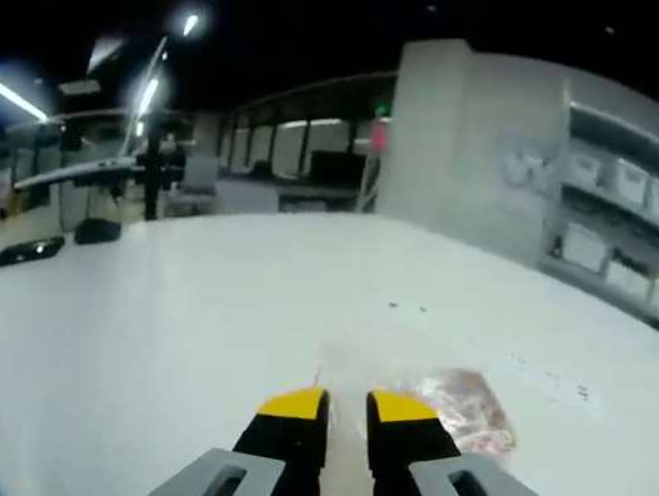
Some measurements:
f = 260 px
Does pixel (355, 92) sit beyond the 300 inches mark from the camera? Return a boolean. False
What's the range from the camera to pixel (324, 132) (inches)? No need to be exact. 149
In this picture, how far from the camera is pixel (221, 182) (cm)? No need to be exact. 245
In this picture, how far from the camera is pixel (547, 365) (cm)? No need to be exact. 18
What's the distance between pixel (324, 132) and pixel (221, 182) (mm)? 1984
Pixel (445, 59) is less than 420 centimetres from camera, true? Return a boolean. True
